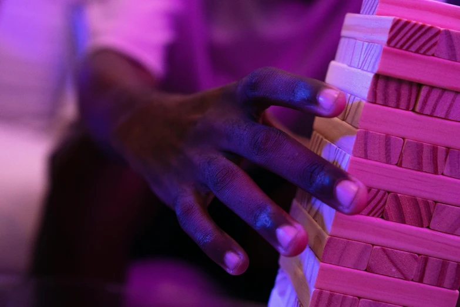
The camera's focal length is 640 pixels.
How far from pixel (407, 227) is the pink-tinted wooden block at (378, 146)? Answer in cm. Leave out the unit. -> 4.7
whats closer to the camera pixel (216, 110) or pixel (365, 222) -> pixel (365, 222)
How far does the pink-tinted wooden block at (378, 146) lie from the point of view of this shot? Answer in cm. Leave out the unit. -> 32.9
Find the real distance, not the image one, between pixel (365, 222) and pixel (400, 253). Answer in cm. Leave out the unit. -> 2.6
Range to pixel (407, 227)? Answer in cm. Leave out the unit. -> 33.8
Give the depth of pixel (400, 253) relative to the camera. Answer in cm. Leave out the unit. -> 34.1
